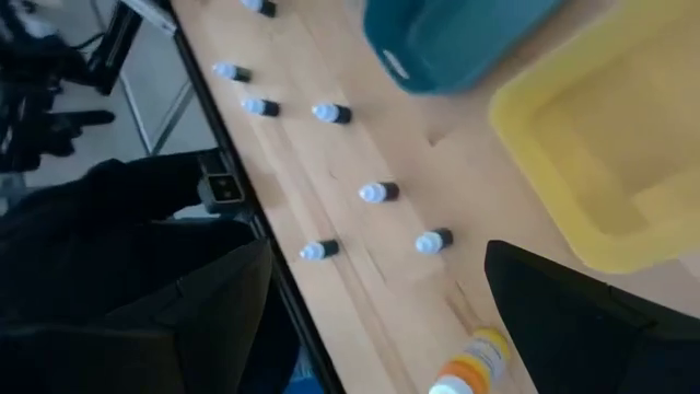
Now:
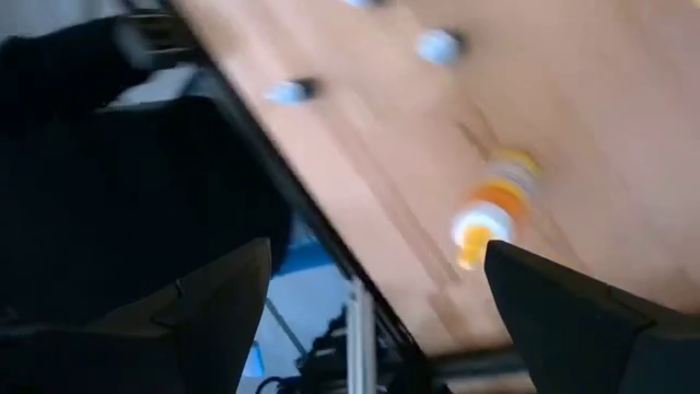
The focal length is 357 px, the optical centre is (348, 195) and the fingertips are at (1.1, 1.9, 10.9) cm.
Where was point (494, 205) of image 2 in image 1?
[461, 380]
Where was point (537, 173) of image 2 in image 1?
[504, 352]
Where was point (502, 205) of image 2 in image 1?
[469, 383]
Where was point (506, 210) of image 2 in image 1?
[472, 388]
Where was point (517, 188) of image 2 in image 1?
[484, 368]
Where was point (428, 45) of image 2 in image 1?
[420, 242]
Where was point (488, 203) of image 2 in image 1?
[457, 377]
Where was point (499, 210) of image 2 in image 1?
[466, 387]
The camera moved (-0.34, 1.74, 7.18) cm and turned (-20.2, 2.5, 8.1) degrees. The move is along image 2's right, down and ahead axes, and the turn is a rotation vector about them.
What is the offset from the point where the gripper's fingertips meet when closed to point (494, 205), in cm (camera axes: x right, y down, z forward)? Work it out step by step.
In image 1: (461, 380)
Lens distortion: small
Without the rotation = (461, 380) rotated by (20.2, -2.5, -8.1) degrees = (448, 225)
Parallax in x = 448 - 494 = -46 px
Pixels from centre = 448 - 348 = 100 px
Depth = (focal length × move right - pixels from centre × move ahead) / parallax = (357 × (-0.34) - 100 × 7.18) / (-46) = (-121.38 - 718) / (-46) = -839.38 / (-46) = 18.2 cm
Right of the camera = (x - centre x) × depth / focal length = (494 - 348) × 18.2 / 357 = 7.4 cm
Down from the camera = (y - centre y) × depth / focal length = (205 - 195) × 18.2 / 357 = 0.5 cm
Offset = (right, down, depth) - fingertips = (7.4, 0.5, 18.2) - (1.1, 1.9, 10.9) = (6.3, -1.4, 7.3) cm
Would closing now pinch that exact spot? no
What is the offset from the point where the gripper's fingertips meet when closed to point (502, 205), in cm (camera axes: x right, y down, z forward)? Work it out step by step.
In image 1: (469, 383)
Lens distortion: small
Without the rotation = (469, 383) rotated by (20.2, -2.5, -8.1) degrees = (455, 226)
Parallax in x = 455 - 502 = -47 px
Pixels from centre = 455 - 348 = 107 px
Depth = (focal length × move right - pixels from centre × move ahead) / parallax = (357 × (-0.34) - 107 × 7.18) / (-47) = (-121.38 - 768.26) / (-47) = -889.64 / (-47) = 18.9 cm
Right of the camera = (x - centre x) × depth / focal length = (502 - 348) × 18.9 / 357 = 8.2 cm
Down from the camera = (y - centre y) × depth / focal length = (205 - 195) × 18.9 / 357 = 0.5 cm
Offset = (right, down, depth) - fingertips = (8.2, 0.5, 18.9) - (1.1, 1.9, 10.9) = (7.1, -1.4, 8.0) cm
Would closing now pinch that exact spot? no
